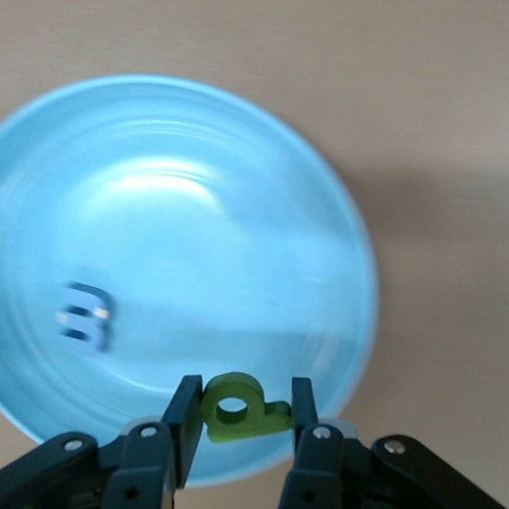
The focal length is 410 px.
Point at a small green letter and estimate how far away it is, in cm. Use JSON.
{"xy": [234, 418], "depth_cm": 15.2}
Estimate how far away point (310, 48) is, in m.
0.184
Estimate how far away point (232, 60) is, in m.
0.186
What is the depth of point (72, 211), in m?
0.200
